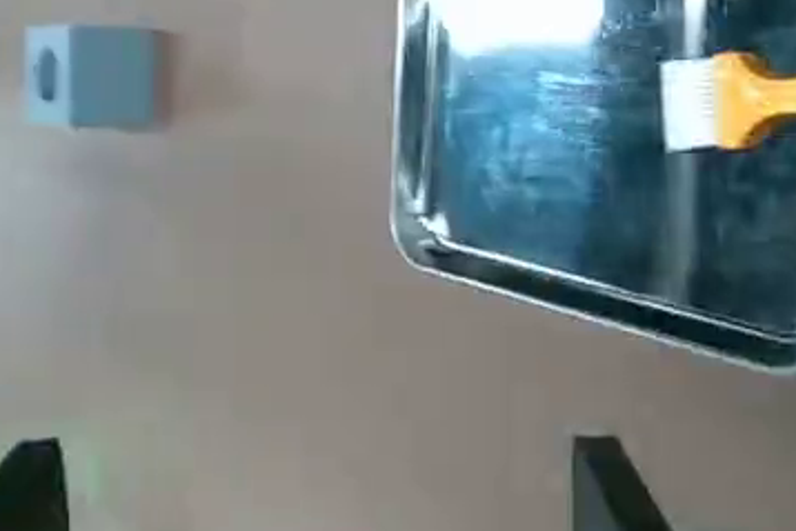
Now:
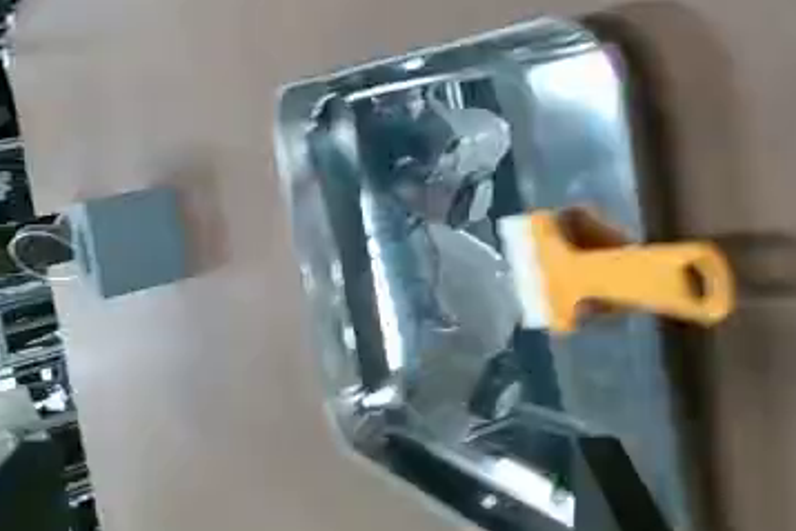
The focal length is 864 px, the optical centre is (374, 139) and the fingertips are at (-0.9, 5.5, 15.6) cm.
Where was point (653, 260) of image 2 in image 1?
out of view
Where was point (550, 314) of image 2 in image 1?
[719, 134]
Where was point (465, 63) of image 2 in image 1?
out of view
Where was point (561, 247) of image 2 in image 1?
[750, 79]
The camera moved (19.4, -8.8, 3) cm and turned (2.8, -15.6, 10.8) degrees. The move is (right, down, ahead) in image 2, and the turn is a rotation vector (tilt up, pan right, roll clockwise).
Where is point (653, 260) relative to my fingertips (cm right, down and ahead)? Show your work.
Same point in image 1: out of view, so can't triangulate
Estimated depth ≈ 23.4 cm
Right of the camera = (x - centre x) × depth / focal length = (653 - 374) × 23.4 / 864 = 7.6 cm
Down from the camera = (y - centre y) × depth / focal length = (260 - 139) × 23.4 / 864 = 3.3 cm
Offset = (right, down, depth) - fingertips = (7.6, 3.3, 23.4) - (-0.9, 5.5, 15.6) = (8.5, -2.2, 7.8) cm
Would closing now pinch that exact spot? no
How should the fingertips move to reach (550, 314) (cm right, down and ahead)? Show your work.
Same point in image 1: (719, 134)
Lens distortion: small
With the camera's turn undone = (719, 134) rotated by (-2.8, 15.6, -10.8) degrees = (1027, 79)
Shift in x = 1027 - 550 = 477 px
Pixels from centre = 1027 - 374 = 653 px
Depth = (focal length × move right - pixels from centre × move ahead) / shift = (864 × 19.4 - 653 × 3) / 477 = (16761.6 - 1959) / 477 = 14802.6 / 477 = 31.0 cm
Right of the camera = (x - centre x) × depth / focal length = (550 - 374) × 31.0 / 864 = 6.3 cm
Down from the camera = (y - centre y) × depth / focal length = (314 - 139) × 31.0 / 864 = 6.3 cm
Offset = (right, down, depth) - fingertips = (6.3, 6.3, 31.0) - (-0.9, 5.5, 15.6) = (7.2, 0.8, 15.4) cm
Would closing now pinch that exact spot? no
